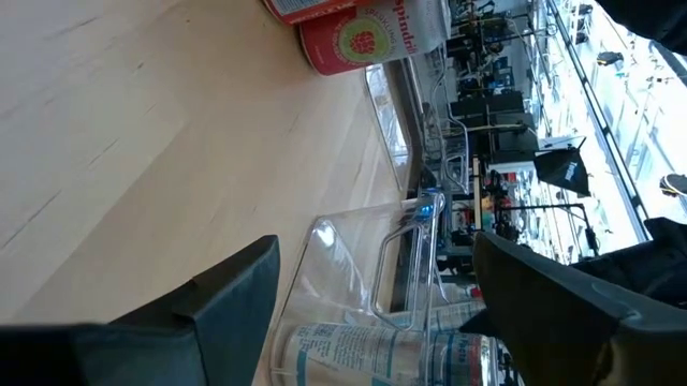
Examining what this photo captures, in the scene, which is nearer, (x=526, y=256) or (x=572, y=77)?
(x=526, y=256)

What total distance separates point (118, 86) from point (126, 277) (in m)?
0.083

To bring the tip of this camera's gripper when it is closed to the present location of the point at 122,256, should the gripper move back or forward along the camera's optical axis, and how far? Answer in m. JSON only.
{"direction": "forward", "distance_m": 0.038}

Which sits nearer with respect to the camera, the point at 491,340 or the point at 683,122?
the point at 491,340

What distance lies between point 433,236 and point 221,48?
0.635 feet

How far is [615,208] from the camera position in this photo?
3599 mm

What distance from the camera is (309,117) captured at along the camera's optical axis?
0.312 m

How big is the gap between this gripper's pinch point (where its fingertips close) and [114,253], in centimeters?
11.1

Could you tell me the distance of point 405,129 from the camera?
64.2cm

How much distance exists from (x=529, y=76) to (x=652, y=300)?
4.807 meters

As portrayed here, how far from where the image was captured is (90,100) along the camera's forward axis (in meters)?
0.140

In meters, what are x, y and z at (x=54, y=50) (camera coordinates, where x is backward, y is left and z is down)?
(-0.129, 0.108, -0.052)

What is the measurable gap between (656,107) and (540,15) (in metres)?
1.640

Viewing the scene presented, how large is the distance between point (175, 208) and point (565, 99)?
482.4 cm

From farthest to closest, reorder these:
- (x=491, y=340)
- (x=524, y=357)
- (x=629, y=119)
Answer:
(x=629, y=119), (x=491, y=340), (x=524, y=357)

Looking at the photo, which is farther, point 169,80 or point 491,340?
point 491,340

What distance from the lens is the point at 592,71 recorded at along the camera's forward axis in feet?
12.832

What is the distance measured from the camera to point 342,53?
291mm

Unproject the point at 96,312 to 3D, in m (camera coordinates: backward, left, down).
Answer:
(-0.135, 0.096, 0.048)

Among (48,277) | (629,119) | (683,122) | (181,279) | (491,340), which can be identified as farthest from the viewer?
(629,119)

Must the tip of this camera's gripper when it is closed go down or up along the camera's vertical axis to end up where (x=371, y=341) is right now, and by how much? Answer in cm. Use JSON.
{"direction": "down", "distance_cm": 7.9}

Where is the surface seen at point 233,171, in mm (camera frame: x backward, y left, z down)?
(-215, 67, -12)

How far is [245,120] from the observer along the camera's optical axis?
0.752ft

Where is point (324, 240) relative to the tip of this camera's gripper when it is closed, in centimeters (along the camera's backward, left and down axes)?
(-19.9, 2.6, 2.6)

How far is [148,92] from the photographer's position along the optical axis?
0.165m

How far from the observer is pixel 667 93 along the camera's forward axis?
11.196 ft

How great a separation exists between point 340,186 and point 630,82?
4.674 m
